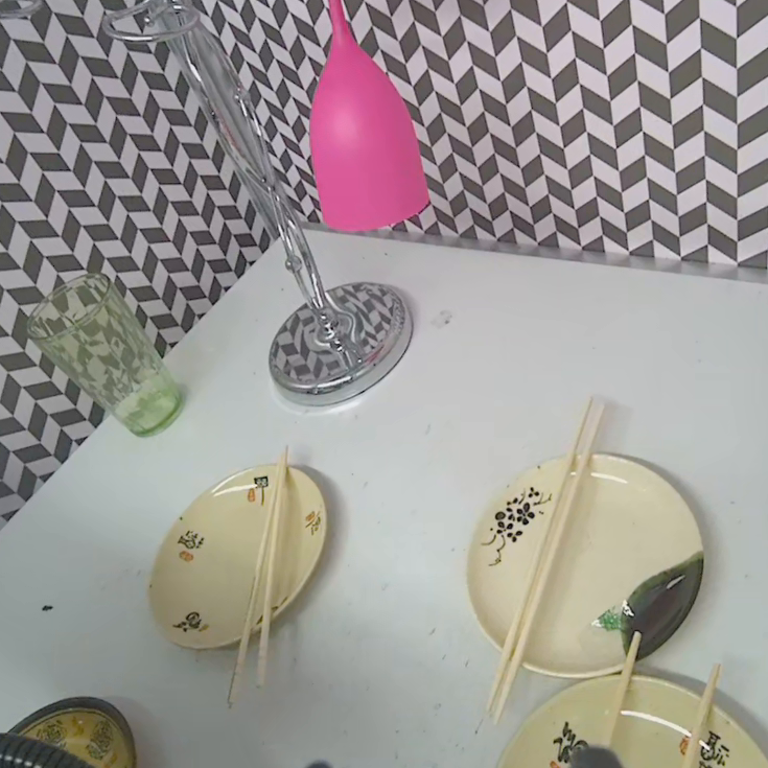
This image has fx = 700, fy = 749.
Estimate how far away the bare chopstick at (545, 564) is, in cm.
49.4
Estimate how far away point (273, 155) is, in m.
0.853
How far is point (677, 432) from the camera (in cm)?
51.2
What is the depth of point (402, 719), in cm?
43.1
